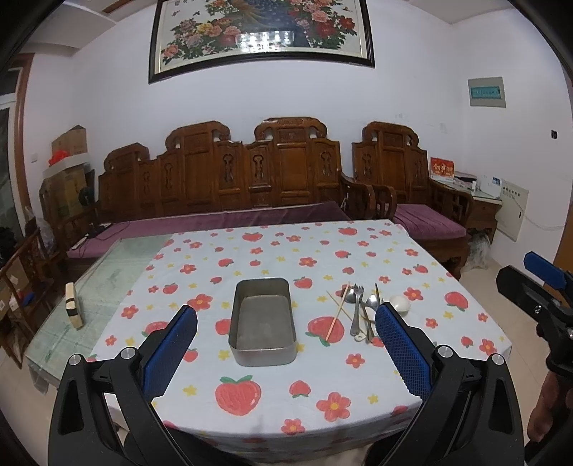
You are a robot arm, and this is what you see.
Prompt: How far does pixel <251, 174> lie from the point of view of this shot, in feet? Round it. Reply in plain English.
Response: It's about 5 feet away.

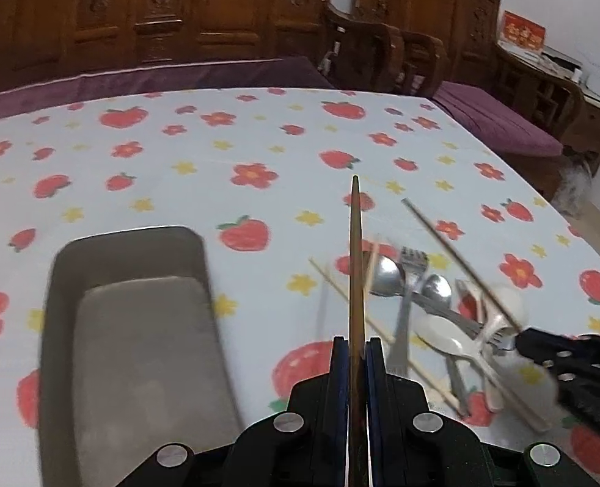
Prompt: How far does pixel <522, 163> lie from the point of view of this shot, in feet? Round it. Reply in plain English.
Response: It's about 3 feet away.

